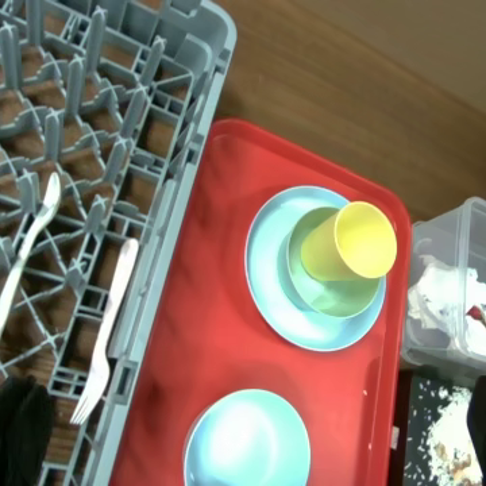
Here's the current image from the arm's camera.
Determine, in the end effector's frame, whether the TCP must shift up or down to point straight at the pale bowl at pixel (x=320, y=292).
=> down
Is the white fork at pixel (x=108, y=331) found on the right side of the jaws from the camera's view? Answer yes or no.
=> No
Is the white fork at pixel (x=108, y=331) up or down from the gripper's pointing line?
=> down
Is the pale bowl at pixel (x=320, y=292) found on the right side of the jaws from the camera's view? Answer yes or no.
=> Yes
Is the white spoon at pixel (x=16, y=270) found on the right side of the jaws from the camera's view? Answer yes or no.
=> No
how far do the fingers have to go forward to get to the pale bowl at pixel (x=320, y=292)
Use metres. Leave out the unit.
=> 0.342
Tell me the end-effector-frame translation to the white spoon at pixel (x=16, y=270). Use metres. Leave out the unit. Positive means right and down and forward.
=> [-0.193, 0.100, 0.231]
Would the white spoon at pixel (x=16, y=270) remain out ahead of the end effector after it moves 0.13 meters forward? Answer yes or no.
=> Yes
